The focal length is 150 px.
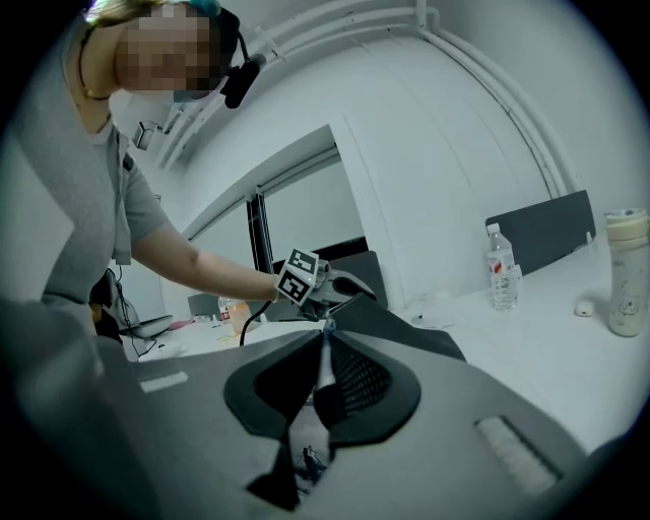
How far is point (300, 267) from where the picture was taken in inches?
10.40

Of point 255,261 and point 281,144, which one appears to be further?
point 255,261

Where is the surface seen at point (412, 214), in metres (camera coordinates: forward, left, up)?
(0.576, -0.354, 0.173)

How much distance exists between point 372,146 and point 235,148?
46.88 inches

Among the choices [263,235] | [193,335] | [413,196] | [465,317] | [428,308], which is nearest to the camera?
[465,317]

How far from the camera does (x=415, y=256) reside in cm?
57.5

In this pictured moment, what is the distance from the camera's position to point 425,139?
54.3 centimetres

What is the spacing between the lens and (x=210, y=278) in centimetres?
28.9

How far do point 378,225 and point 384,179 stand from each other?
218 millimetres

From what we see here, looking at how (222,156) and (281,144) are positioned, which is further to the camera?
(222,156)

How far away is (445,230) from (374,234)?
0.30 metres

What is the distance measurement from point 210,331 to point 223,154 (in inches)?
58.98

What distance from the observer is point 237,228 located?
1.19 meters

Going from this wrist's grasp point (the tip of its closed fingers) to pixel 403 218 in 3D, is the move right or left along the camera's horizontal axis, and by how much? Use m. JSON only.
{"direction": "right", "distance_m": 0.325}

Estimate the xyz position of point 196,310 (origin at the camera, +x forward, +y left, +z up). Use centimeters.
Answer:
(135.3, 146.0, -60.1)

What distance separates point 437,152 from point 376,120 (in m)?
0.36

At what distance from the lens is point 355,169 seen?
0.66 meters

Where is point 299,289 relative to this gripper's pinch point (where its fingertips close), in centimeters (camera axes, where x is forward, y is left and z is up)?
(15.6, 4.2, -0.6)

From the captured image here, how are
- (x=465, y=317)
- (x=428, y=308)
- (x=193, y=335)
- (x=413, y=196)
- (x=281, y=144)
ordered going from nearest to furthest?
(x=465, y=317)
(x=428, y=308)
(x=413, y=196)
(x=193, y=335)
(x=281, y=144)

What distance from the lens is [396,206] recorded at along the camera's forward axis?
23.62 inches

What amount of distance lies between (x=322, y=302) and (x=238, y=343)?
1.753ft

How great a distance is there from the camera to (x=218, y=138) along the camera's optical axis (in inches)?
48.21

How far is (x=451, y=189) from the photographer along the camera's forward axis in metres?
0.51

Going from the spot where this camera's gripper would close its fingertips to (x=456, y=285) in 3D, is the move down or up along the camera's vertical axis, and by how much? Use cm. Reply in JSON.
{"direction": "down", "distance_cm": 6.7}

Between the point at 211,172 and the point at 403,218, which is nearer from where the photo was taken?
the point at 403,218

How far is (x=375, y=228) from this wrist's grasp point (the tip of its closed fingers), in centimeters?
59.0

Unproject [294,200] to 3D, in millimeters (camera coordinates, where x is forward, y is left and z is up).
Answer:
(1020, 232, 390)
